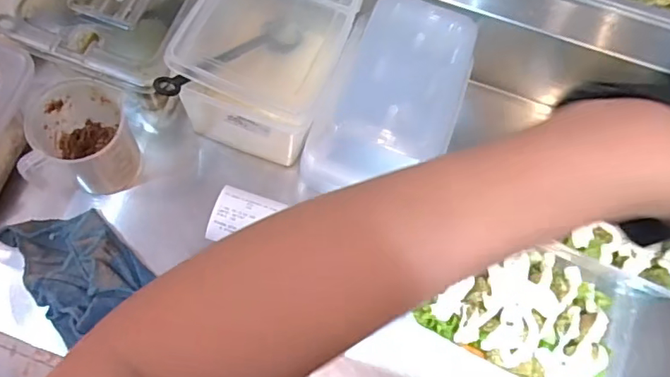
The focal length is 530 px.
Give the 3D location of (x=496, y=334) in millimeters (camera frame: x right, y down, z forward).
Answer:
(125, 115, 434)

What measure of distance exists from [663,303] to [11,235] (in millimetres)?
558

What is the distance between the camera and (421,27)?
1.432 feet

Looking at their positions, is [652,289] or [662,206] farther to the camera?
[652,289]

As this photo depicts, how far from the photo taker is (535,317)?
0.442 m

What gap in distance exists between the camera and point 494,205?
0.192 m

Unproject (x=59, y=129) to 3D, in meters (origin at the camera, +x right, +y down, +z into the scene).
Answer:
(-0.241, -0.051, 0.437)

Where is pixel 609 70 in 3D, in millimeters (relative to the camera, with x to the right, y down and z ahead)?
(250, -109, 510)

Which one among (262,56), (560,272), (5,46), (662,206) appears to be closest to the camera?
(662,206)

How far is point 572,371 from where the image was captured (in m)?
0.437

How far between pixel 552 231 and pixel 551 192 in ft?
0.045

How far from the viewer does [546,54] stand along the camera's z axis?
528mm

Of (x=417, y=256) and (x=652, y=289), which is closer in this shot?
(x=417, y=256)

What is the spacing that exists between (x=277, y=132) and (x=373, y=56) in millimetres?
101

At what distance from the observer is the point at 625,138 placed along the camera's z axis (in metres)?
0.189

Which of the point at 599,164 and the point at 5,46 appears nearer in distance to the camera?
the point at 599,164

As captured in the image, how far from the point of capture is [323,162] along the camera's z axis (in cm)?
45.7

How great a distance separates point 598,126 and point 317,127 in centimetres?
27.4

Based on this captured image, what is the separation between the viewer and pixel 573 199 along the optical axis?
0.191m

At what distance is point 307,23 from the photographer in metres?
0.537

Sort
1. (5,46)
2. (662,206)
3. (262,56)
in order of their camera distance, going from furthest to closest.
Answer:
1. (262,56)
2. (5,46)
3. (662,206)

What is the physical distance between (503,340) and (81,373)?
33.4 centimetres

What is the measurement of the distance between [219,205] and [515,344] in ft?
0.884
